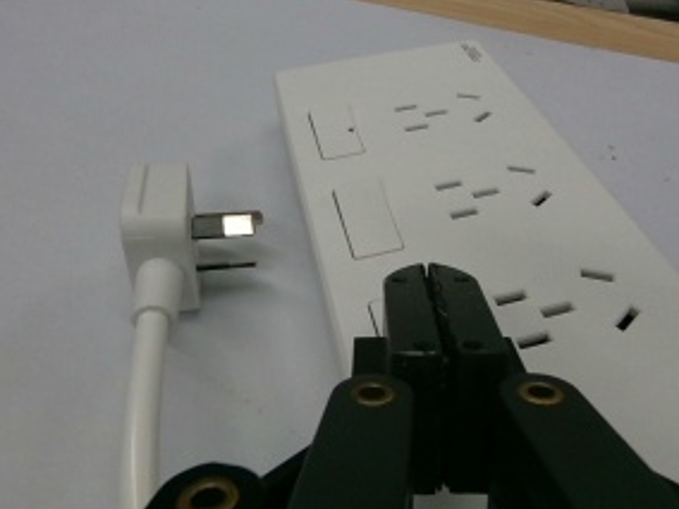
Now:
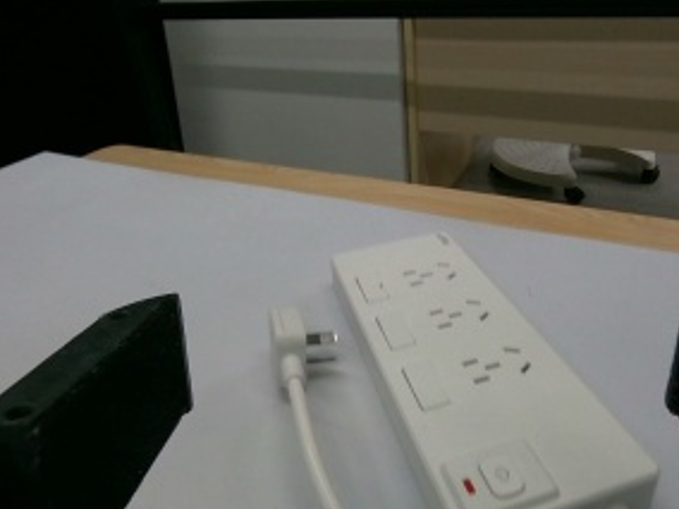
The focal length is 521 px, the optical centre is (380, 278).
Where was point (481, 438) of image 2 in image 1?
hidden
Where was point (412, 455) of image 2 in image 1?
hidden
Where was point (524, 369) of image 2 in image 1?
[624, 322]
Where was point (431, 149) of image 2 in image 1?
out of view
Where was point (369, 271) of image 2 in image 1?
[335, 101]
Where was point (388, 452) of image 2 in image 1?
hidden
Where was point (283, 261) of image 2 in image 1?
[209, 83]
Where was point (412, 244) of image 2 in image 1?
[416, 59]
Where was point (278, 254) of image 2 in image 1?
[204, 72]
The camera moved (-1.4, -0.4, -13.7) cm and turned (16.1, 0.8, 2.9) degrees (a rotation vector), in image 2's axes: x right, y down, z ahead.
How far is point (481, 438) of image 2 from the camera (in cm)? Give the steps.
In image 1: hidden, so can't triangulate
Depth by eye ≈ 21.7 cm
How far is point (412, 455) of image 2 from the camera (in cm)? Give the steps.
In image 1: hidden, so can't triangulate
Depth by eye ≈ 22.5 cm
